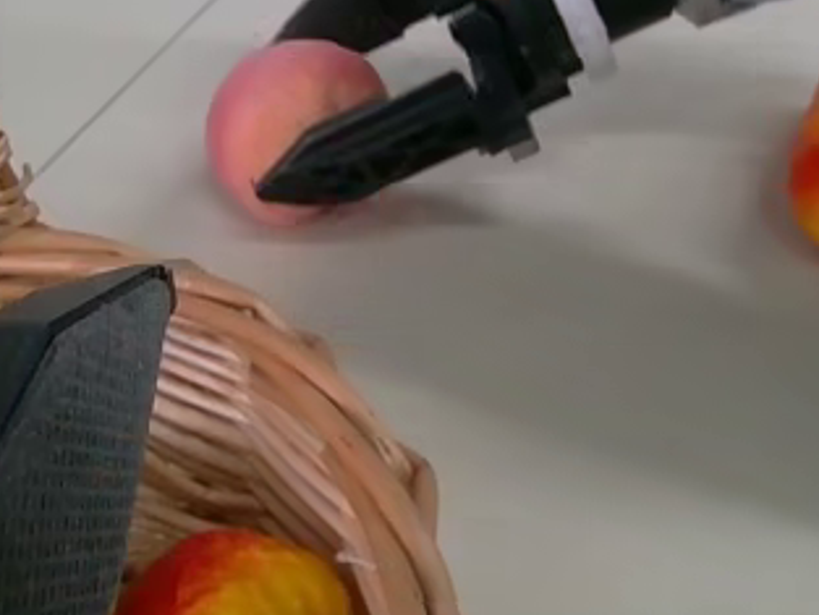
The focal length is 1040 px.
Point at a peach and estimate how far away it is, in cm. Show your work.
Pixel: (283, 87)
Opposite edges: (241, 205), (329, 41)
Size in the image = √((329 − 241)² + (205 − 41)²) = 186 px
Real size ≈ 6.0 cm
Distance from the camera = focal length × real size ÷ size in the image = 1040 × 6.0 ÷ 186 = 33.5 cm
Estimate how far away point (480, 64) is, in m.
0.31
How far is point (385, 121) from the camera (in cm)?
31.7
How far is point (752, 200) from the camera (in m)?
0.36
